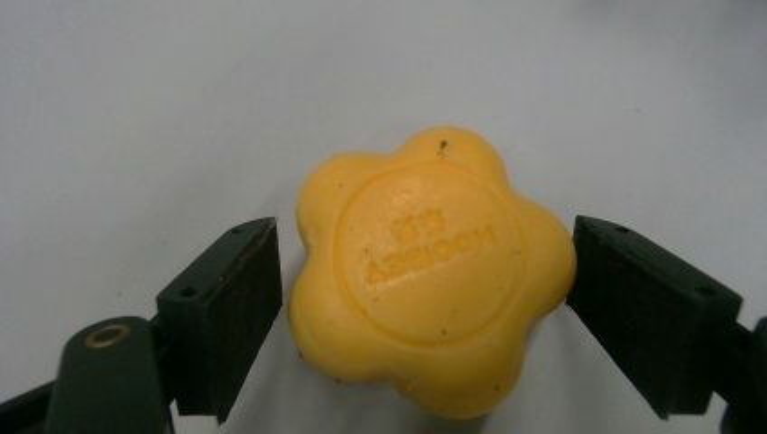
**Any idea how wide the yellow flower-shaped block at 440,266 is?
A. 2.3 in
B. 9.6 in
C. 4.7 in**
A. 2.3 in

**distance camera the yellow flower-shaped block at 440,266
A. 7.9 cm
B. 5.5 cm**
A. 7.9 cm

